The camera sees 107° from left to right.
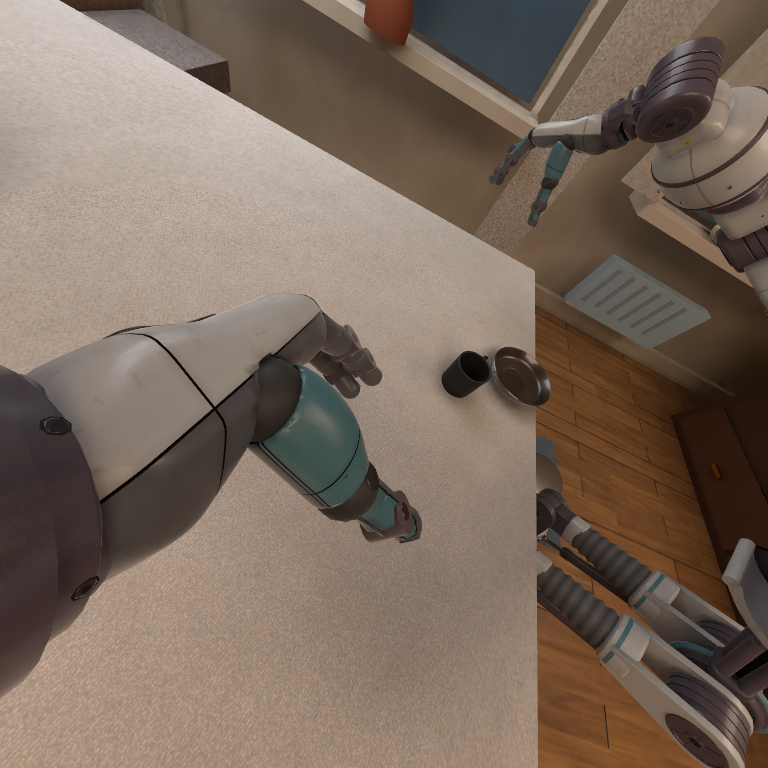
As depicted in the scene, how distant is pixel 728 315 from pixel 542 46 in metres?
2.34

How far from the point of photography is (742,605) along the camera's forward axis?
345 mm

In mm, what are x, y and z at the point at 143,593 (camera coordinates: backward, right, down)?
(-319, -273, 238)

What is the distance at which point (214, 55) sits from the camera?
4.601 ft

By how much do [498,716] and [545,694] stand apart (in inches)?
45.41

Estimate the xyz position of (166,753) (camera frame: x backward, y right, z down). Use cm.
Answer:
(-27.4, -21.2, 36.1)

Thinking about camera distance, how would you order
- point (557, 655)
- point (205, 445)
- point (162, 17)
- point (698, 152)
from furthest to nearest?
1. point (162, 17)
2. point (557, 655)
3. point (698, 152)
4. point (205, 445)

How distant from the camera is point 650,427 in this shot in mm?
2153

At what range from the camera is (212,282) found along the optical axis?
541 mm

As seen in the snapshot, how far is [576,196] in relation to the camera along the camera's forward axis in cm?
187.1

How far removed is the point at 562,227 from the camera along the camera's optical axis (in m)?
2.03

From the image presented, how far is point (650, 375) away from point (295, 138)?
321.0cm

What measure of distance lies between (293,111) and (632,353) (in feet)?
10.94

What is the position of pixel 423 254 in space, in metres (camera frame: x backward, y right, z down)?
(-0.822, 0.115, -0.379)

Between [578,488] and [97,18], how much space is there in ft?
10.64

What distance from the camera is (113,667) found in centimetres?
28.8

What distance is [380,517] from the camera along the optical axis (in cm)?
13.9

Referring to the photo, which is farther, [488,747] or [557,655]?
[557,655]

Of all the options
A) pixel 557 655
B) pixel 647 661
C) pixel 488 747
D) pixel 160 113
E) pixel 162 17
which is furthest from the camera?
pixel 162 17

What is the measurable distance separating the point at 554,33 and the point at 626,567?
209.4 centimetres

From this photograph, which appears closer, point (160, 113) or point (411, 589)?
point (411, 589)

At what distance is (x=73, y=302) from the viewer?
440 mm
